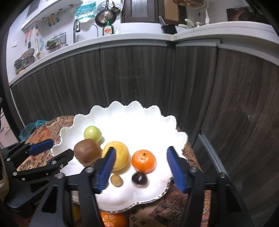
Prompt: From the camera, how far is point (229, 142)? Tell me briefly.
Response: The camera is separated from point (229, 142) by 217 mm.

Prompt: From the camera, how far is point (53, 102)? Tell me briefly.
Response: The camera is separated from point (53, 102) by 643 mm.

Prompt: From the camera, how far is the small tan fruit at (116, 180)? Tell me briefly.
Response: The camera is separated from the small tan fruit at (116, 180) by 166 mm.

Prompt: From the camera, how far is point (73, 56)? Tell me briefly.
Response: The camera is separated from point (73, 56) by 487 mm.

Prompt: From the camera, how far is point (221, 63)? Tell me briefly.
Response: The camera is separated from point (221, 63) by 209 mm.

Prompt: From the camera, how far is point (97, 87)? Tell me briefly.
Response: The camera is separated from point (97, 87) by 631 mm.

